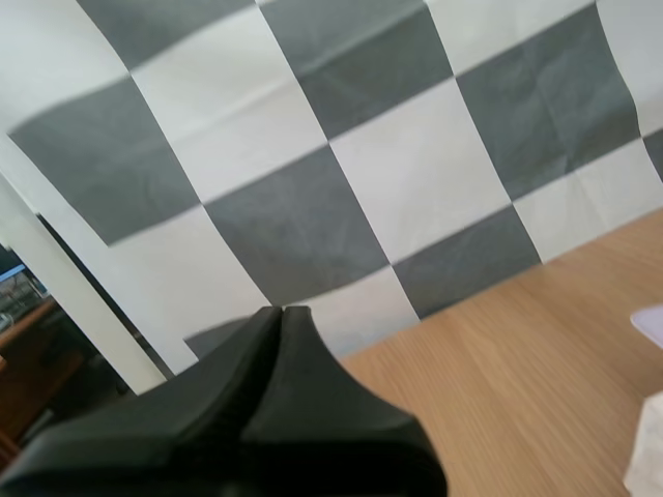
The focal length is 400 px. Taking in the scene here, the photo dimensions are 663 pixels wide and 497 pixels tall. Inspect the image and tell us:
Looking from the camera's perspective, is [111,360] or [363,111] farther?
[111,360]

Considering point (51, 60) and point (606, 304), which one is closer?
point (606, 304)

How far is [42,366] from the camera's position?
10.055 feet

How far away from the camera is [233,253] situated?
18.48 inches

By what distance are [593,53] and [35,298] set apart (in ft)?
13.143

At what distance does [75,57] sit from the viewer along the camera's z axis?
407mm

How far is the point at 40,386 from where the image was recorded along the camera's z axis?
2.964 metres

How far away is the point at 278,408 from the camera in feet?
0.214

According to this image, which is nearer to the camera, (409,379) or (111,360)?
(409,379)

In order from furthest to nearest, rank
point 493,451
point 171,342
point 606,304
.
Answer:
point 171,342
point 606,304
point 493,451

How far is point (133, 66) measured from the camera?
0.412 meters

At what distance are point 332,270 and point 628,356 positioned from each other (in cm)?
29.0

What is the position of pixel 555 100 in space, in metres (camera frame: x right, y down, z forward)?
(0.237, -0.160, 0.437)

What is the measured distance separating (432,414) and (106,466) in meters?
0.341

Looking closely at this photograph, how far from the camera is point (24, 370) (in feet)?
9.612

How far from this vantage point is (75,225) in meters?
0.454

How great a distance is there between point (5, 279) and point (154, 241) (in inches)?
148.87

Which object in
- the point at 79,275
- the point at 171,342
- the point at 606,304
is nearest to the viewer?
the point at 606,304

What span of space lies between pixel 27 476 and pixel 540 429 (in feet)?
1.047

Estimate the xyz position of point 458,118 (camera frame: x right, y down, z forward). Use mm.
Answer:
(132, -142, 445)

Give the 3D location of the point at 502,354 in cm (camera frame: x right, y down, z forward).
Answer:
(15.0, 9.9, 36.8)

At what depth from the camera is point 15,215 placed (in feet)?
1.442

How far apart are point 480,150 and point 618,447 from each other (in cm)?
30.9
